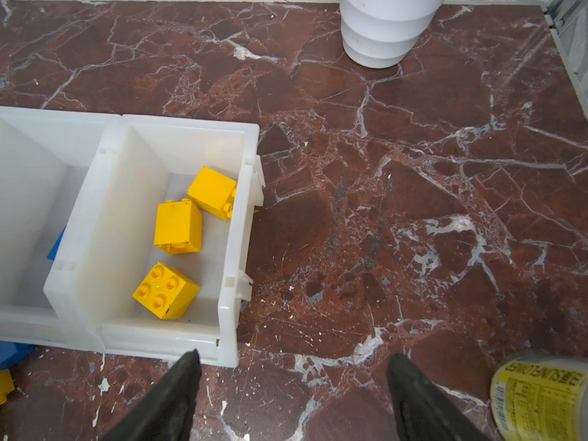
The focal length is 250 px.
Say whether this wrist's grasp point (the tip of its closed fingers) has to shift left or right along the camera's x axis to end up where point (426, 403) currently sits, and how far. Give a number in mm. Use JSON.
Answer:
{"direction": "right", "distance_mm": 39}

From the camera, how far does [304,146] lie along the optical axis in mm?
298

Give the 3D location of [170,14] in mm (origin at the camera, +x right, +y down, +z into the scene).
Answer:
(-187, -291, 374)

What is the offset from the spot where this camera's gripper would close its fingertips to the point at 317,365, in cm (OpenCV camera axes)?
(2.3, 7.1, 12.9)

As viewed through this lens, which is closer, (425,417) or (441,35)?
(425,417)

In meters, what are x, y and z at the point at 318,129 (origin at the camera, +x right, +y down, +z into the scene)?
(0.030, -0.104, 0.306)

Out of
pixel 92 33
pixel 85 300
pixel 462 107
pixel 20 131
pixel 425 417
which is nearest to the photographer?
pixel 425 417

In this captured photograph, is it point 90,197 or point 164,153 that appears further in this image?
point 164,153

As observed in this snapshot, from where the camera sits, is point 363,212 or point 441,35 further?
point 441,35

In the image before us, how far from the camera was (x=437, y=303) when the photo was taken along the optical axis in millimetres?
240

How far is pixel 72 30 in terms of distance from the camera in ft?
1.199

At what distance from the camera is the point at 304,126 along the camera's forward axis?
1.008ft

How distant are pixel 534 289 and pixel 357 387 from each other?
19.4 cm

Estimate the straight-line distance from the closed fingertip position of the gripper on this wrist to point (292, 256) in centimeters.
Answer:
16.2

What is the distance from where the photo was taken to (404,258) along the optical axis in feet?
0.834

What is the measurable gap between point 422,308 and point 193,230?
228 millimetres

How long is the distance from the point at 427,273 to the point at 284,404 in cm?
17.6

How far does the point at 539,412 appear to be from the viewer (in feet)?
0.568

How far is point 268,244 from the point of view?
0.850 feet

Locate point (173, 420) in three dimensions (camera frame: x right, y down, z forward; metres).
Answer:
(-0.036, 0.056, 0.073)

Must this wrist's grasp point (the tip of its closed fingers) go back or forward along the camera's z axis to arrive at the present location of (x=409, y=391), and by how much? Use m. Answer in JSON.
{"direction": "back", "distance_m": 0.018}

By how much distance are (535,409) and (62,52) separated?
635 millimetres

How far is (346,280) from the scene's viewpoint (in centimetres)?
24.7

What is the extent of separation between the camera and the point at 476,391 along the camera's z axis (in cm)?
21.7

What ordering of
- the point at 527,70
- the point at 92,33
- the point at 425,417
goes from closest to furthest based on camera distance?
the point at 425,417, the point at 527,70, the point at 92,33

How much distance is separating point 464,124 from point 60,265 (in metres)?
0.421

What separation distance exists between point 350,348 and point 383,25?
316 millimetres
